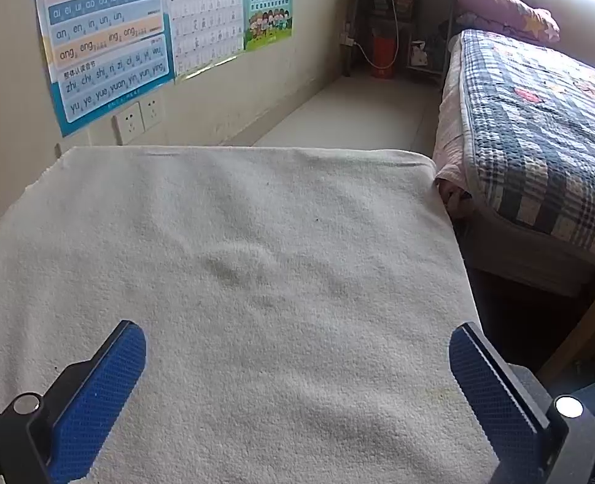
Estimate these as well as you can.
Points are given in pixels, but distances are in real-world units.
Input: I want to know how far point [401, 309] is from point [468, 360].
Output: It comes to 20.4 cm.
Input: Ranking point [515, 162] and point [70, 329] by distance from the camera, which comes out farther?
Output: I'd go with point [515, 162].
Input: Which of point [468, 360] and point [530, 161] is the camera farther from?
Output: Point [530, 161] is more distant.
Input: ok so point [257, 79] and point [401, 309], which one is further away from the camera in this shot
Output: Point [257, 79] is further.
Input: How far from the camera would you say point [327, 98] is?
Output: I'd estimate 188.2 cm.
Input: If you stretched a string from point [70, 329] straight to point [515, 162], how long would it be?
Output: 49.3 cm
